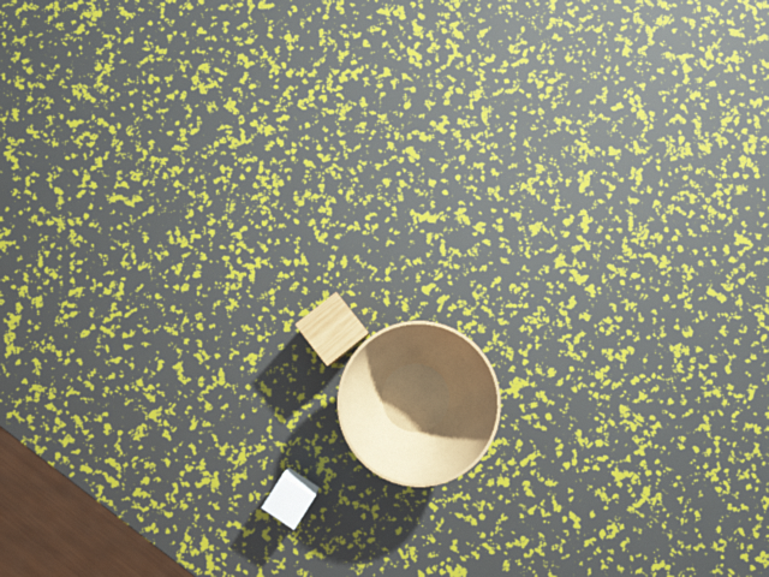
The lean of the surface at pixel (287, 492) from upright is 90°.
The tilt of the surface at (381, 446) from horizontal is 57°.
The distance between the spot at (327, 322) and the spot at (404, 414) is 0.12 meters.
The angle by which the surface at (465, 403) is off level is 53°.
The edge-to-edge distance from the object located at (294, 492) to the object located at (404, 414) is 0.06 meters.
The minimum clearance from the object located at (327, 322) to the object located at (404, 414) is 0.01 meters.
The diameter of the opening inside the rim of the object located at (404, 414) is 0.13 meters.
